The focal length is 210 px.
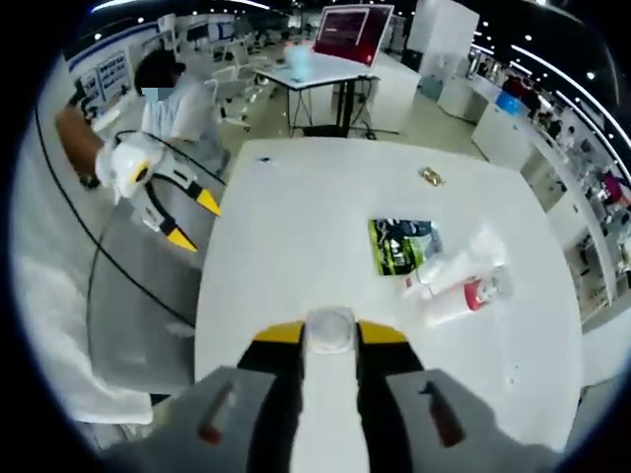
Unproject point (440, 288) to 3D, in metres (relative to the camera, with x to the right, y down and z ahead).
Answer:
(0.147, 0.077, 0.240)

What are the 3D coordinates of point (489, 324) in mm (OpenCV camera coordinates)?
(318, 188, 287)

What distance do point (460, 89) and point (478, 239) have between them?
370.7cm

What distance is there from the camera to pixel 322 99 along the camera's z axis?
157.5 centimetres

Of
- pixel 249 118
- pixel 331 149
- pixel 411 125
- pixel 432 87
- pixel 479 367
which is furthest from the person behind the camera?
pixel 432 87

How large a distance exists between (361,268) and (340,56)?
650mm

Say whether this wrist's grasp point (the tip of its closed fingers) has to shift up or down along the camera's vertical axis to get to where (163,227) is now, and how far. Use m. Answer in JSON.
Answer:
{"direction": "up", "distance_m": 0.060}

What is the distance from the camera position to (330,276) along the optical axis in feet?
1.078

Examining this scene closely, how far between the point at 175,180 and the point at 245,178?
22.5 cm

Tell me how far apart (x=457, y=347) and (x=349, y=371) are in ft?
0.645

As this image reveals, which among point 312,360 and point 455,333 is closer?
point 312,360

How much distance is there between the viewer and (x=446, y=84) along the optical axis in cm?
249.9

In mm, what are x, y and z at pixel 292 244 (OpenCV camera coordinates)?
(-64, 25, 354)

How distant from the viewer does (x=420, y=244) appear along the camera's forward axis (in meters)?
0.371

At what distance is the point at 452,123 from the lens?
2580 mm

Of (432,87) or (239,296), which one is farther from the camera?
(432,87)

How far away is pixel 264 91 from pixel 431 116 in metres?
2.636

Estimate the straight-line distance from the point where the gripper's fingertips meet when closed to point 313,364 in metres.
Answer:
0.185

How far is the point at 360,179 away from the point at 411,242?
0.186 meters

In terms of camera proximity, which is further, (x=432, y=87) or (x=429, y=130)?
(x=432, y=87)

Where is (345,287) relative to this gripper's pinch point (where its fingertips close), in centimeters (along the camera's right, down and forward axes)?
(1.4, 3.5, 19.2)

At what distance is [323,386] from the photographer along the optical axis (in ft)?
0.759

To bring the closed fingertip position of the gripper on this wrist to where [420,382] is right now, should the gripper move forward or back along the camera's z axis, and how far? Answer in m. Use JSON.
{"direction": "back", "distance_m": 0.076}

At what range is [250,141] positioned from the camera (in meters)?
0.522

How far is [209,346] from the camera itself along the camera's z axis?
0.792 ft

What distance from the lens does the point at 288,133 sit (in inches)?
73.50

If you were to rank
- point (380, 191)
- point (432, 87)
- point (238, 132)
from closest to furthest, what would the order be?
1. point (380, 191)
2. point (238, 132)
3. point (432, 87)
